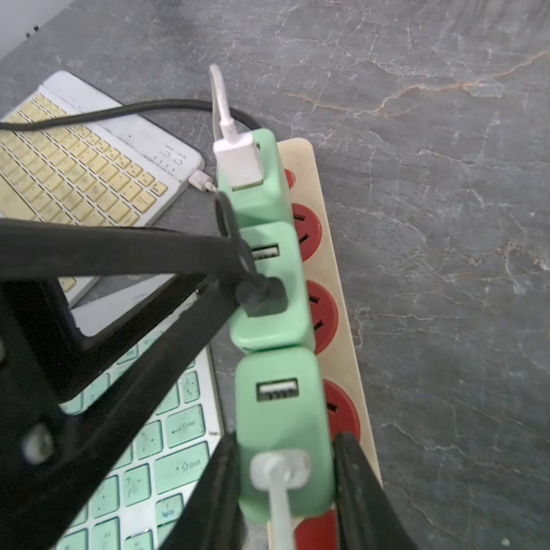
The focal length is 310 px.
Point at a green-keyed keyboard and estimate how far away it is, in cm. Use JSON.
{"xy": [132, 512], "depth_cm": 14.9}
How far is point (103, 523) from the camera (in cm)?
14.9
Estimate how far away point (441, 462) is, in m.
0.138
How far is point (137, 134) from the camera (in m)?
0.265
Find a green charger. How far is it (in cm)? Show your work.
Position in the image: (282, 420)
Edges: (237, 438), (328, 429)
Size in the image = √((328 − 237)² + (438 − 429)²) = 91 px
Physical size ≈ 2.5 cm
Distance from the camera = focal length × physical size / size in the image = 310 × 2.5 / 91 = 8.5 cm
